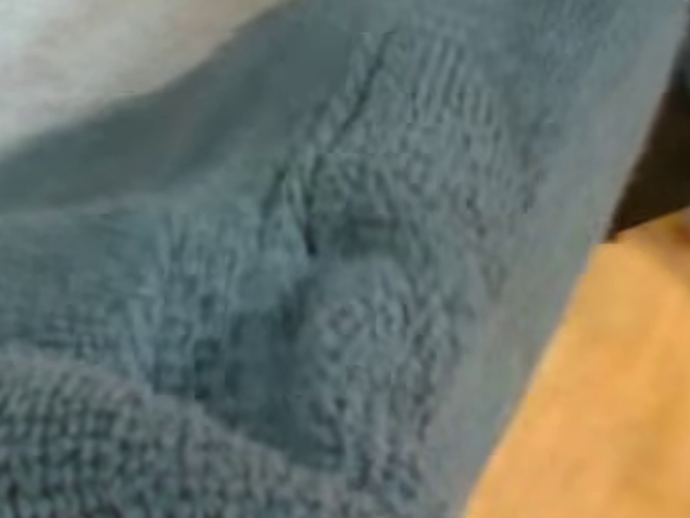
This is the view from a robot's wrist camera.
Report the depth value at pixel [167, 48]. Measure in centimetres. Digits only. 44.0
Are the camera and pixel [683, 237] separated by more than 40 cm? yes
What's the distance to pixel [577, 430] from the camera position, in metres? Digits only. 0.523
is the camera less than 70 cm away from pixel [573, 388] yes
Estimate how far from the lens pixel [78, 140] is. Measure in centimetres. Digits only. 38.9
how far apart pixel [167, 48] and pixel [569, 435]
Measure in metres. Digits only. 0.245
